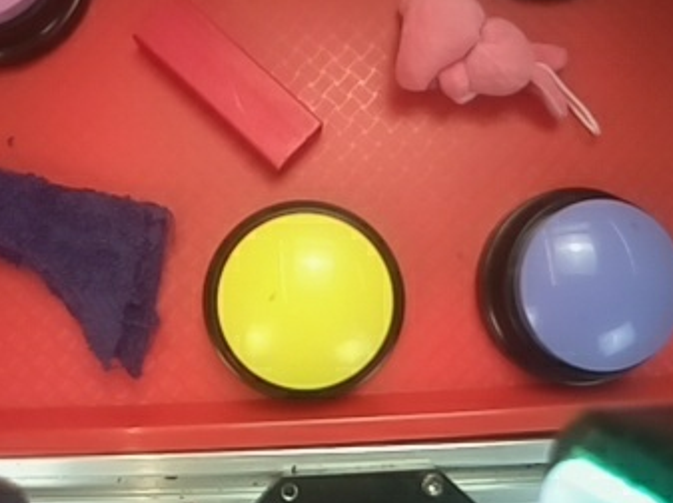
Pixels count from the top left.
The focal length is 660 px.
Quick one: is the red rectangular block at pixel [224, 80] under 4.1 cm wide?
yes
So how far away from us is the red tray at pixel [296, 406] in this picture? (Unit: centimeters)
30
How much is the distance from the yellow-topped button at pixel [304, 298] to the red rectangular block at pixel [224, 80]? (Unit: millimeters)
110
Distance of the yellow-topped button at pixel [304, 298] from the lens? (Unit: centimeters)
28
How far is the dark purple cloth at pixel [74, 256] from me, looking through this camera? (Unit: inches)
12
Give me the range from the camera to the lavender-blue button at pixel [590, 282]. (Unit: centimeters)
28
